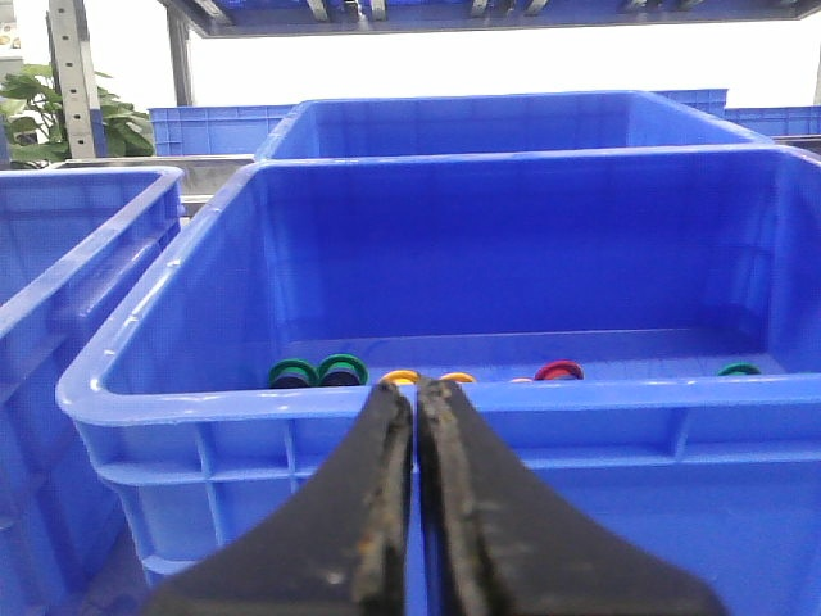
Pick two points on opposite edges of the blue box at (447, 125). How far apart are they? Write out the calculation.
Real size ~ 42.8 cm
Endpoints: (274, 131), (714, 117)
Size in the image = sqrt((714 - 274)**2 + (131 - 117)**2) = 440 px
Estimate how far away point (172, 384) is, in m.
0.29
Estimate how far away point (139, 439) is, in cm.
21.3
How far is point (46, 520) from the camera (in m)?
0.29
